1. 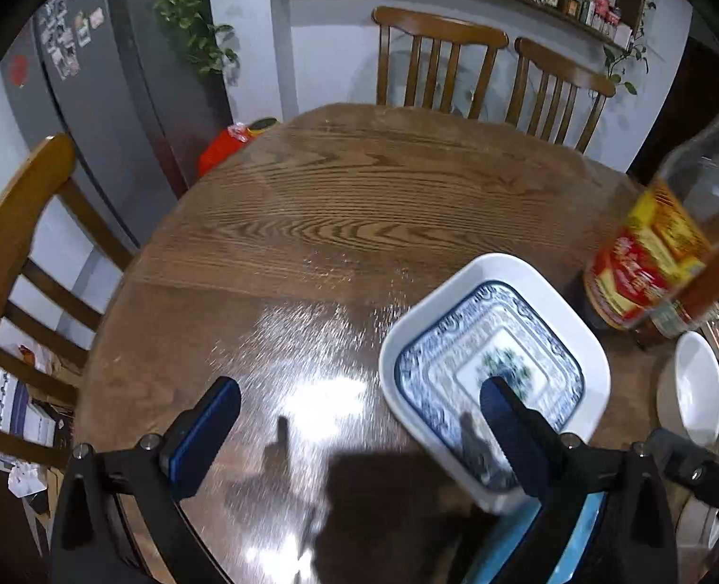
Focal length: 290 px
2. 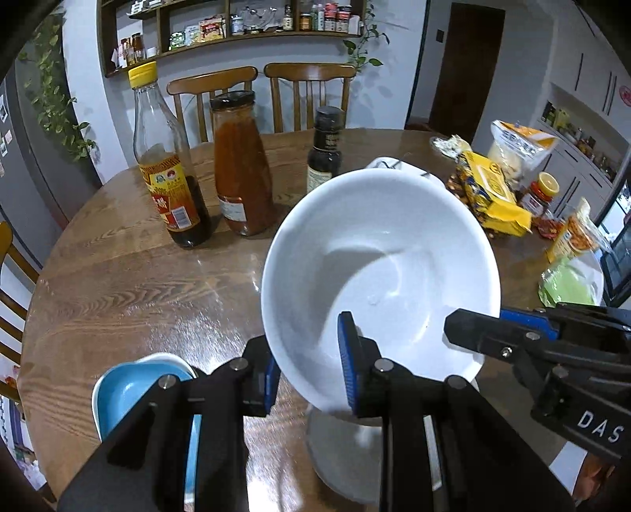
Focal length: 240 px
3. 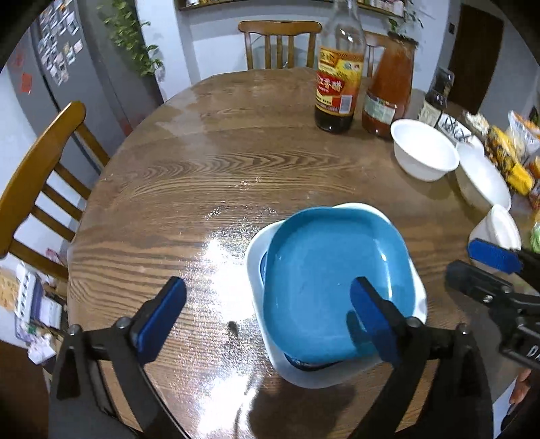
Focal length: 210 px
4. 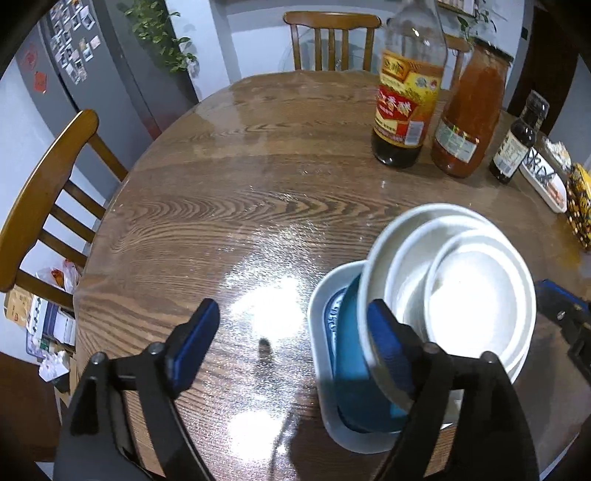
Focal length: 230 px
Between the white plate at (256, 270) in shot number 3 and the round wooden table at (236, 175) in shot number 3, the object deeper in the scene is the round wooden table.
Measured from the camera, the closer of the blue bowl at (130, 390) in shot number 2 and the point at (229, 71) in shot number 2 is the blue bowl at (130, 390) in shot number 2.
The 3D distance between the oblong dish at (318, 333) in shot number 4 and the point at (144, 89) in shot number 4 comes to 1.164 m.
